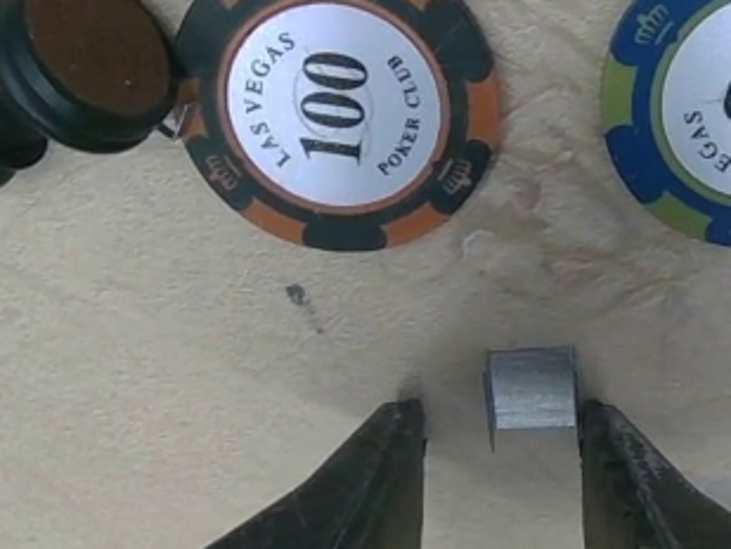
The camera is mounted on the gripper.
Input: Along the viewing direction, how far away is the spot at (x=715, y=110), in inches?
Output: 4.6 inches.
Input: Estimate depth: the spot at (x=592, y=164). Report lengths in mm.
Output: 127 millimetres.
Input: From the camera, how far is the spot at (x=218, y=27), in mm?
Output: 123 millimetres.
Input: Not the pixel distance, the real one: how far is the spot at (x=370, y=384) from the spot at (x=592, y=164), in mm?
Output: 46 millimetres.
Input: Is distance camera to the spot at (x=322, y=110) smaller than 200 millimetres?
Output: Yes.
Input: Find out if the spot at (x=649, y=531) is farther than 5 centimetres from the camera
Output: Yes.
